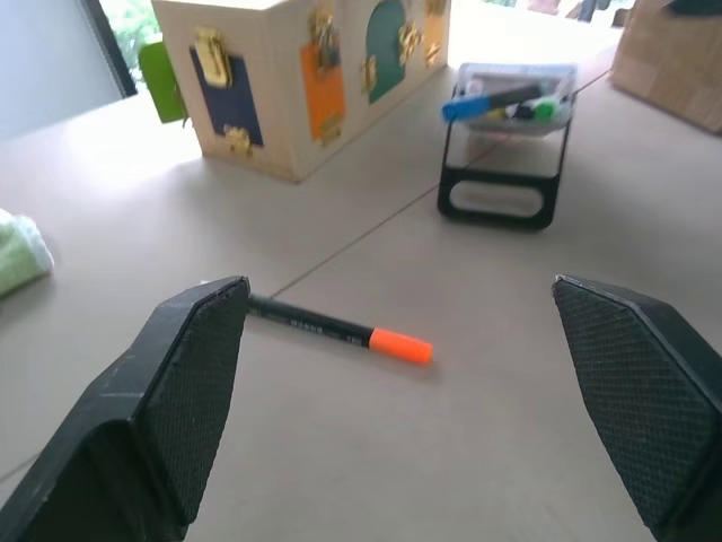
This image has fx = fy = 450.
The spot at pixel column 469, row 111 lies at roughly 232 millimeters from the camera.
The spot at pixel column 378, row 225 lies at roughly 317 millimeters from the camera.
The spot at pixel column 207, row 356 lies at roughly 74 millimeters from the camera.
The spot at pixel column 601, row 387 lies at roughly 83 millimeters from the camera.
